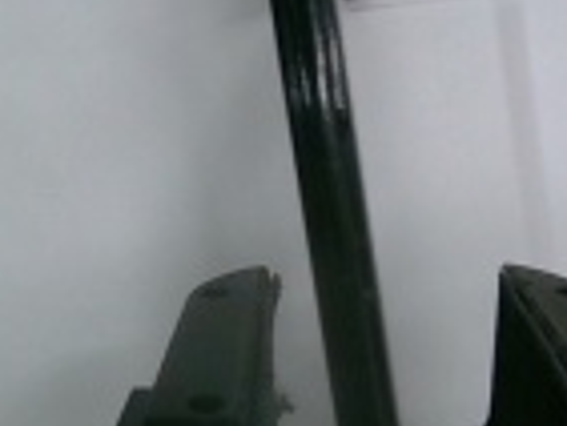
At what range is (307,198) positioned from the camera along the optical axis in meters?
0.116

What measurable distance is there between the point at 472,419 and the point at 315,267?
0.070 meters

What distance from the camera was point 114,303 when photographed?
0.520 feet

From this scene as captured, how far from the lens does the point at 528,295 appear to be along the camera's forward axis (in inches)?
3.79

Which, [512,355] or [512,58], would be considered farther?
[512,58]

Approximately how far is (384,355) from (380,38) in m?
0.069

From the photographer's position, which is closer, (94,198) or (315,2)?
(315,2)

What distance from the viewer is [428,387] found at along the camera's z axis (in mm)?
163

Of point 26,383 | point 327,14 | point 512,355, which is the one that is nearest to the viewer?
point 512,355

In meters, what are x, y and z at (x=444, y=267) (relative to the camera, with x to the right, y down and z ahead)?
(0.030, 0.010, 0.164)

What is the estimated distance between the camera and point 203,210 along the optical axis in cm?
16.0

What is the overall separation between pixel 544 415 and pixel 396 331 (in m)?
0.076

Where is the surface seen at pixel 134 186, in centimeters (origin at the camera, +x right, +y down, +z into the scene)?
(-2.7, -0.4, 15.9)

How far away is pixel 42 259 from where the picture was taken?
15.8 centimetres

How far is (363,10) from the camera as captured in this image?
162 millimetres

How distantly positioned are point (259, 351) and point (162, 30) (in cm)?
8.8

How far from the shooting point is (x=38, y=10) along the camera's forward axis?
158mm

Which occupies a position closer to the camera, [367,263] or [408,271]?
[367,263]

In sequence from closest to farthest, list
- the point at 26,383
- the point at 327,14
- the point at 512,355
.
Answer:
the point at 512,355, the point at 327,14, the point at 26,383

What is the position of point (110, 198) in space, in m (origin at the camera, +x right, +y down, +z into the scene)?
(-0.031, -0.002, 0.159)

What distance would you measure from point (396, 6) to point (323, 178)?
60 millimetres

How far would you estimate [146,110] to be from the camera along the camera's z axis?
0.522ft

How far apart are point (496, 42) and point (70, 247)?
3.44 inches
